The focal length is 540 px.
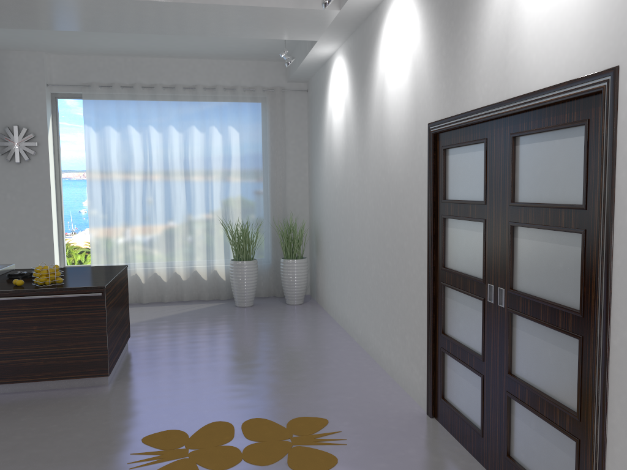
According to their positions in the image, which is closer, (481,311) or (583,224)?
(583,224)

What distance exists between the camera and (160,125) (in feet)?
25.1

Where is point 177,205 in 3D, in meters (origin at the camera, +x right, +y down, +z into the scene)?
(-1.97, -0.42, 7.84)

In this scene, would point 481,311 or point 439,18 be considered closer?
point 481,311

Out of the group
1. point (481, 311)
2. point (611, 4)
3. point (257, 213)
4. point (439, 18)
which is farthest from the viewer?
point (257, 213)

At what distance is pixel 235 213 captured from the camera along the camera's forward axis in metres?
8.01

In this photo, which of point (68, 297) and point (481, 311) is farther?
point (68, 297)

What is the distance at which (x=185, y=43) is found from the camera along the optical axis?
6928 mm

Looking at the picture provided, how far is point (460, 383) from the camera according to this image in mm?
3457

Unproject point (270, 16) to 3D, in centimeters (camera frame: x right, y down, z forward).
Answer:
(-39, -200, 496)

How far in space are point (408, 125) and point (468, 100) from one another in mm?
974

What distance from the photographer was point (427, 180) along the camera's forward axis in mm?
3752

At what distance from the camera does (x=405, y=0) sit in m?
4.10

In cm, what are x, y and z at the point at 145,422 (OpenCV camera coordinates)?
(-118, 132, 382)

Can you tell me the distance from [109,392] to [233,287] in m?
3.21

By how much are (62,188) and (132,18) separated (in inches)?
141

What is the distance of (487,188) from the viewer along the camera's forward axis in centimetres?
302

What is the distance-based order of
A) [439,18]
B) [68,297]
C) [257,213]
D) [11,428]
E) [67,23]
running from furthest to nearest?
[257,213], [67,23], [68,297], [11,428], [439,18]

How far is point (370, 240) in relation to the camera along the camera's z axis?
5147mm

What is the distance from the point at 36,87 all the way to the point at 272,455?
6218mm

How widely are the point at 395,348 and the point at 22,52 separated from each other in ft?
20.5

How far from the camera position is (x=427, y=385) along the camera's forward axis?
386cm

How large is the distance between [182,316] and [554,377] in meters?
5.36
